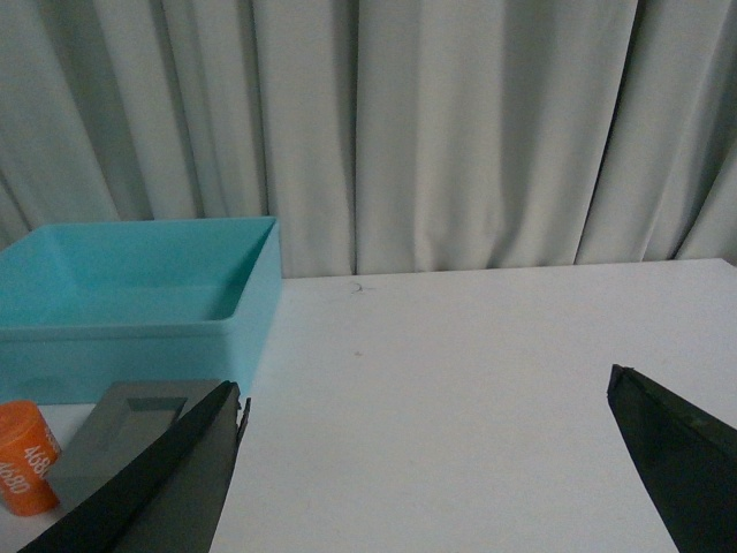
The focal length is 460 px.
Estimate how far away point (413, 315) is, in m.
0.584
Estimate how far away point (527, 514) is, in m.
0.353
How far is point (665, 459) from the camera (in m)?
0.084
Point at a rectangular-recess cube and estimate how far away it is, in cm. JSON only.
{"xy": [121, 432], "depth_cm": 34.4}
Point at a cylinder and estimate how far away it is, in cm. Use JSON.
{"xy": [22, 454], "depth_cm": 33.4}
